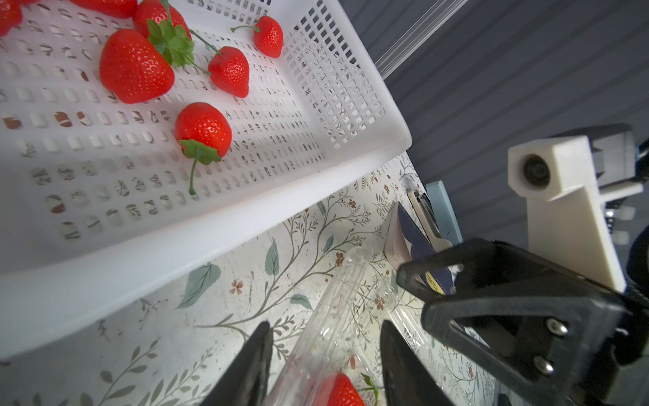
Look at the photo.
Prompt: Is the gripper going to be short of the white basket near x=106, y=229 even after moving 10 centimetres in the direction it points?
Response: no

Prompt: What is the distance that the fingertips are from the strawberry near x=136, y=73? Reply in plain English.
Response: I'd put it at 18.2 centimetres.

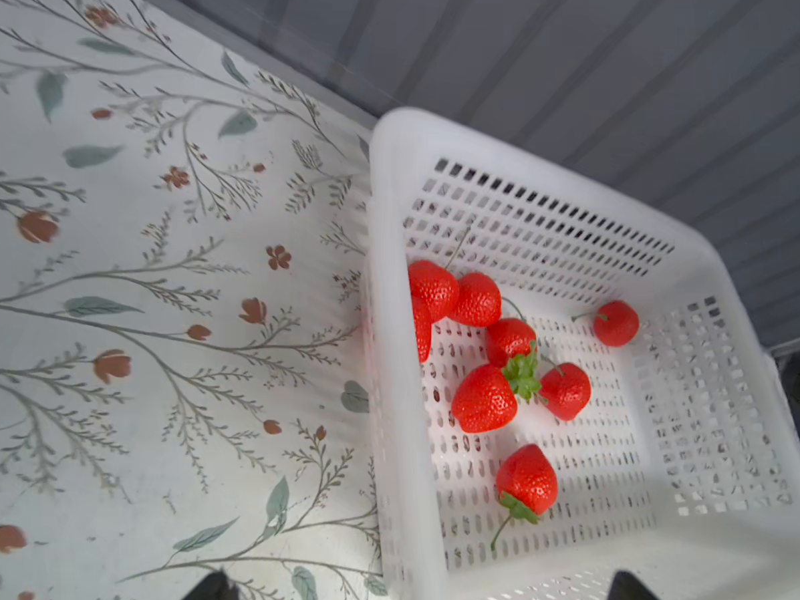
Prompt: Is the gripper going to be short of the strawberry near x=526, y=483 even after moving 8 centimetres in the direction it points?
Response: yes

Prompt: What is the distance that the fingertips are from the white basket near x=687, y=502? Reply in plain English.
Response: I'd put it at 37.1 centimetres.

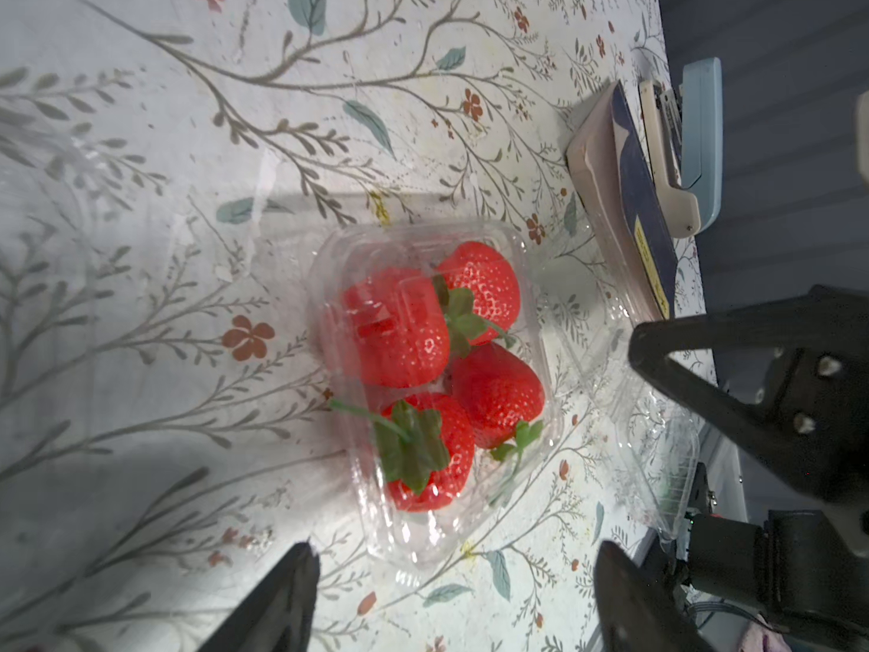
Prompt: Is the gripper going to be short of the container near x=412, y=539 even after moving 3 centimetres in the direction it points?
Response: yes

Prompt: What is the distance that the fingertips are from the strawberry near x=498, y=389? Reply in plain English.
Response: I'd put it at 6.2 centimetres.

